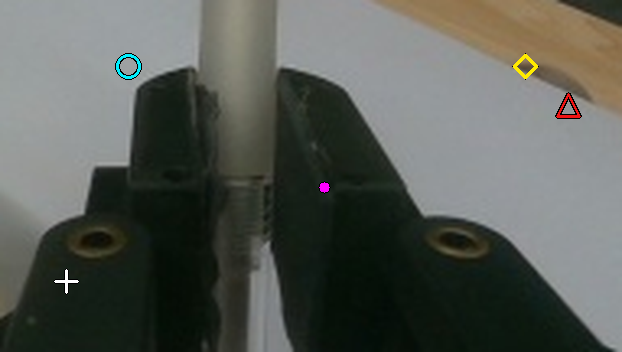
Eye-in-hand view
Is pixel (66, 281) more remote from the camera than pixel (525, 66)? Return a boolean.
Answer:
False
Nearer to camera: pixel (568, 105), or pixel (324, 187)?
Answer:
Pixel (324, 187).
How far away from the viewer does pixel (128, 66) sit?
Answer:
About 33.8 cm.
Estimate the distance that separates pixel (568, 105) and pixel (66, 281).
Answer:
About 34.8 cm.
